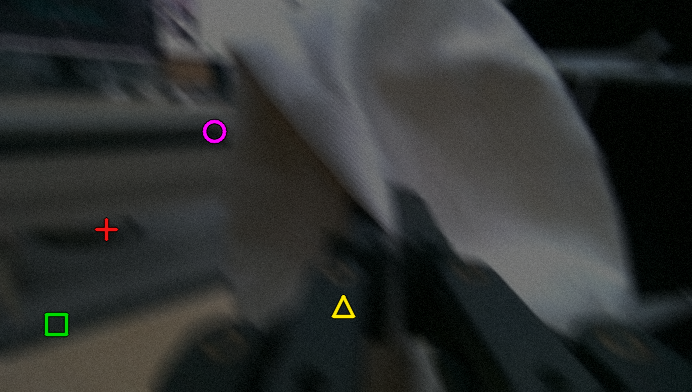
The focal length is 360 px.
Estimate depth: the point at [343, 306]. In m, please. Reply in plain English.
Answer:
The point at [343, 306] has a depth from the camera of 0.06 m.
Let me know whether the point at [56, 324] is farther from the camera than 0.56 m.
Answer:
yes
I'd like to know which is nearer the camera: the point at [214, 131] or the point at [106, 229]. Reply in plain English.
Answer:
Between the point at [214, 131] and the point at [106, 229], the one more in the foreground is the point at [214, 131].
